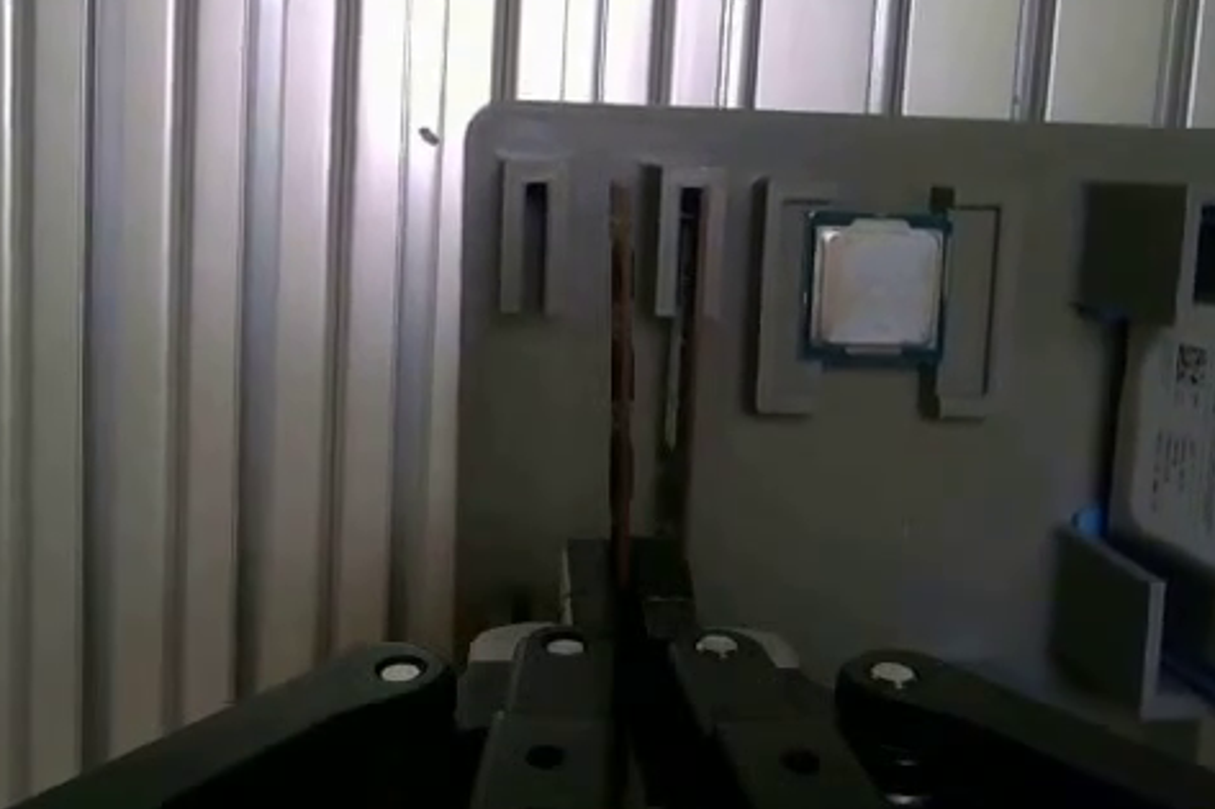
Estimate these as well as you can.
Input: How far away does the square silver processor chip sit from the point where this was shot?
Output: 24.7 cm
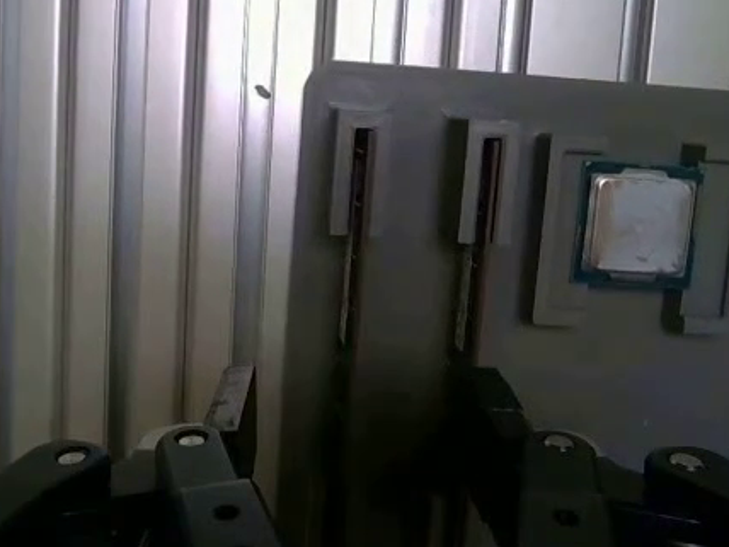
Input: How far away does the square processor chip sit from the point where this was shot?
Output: 19.9 cm
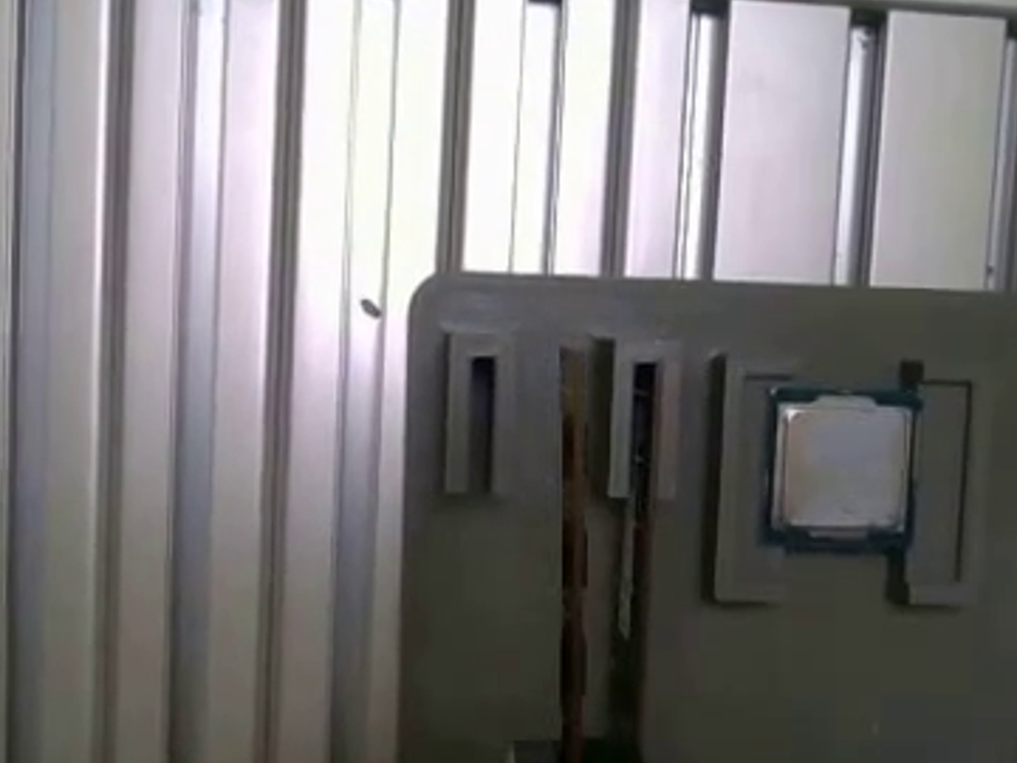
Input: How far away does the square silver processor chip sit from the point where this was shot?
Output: 25.9 cm
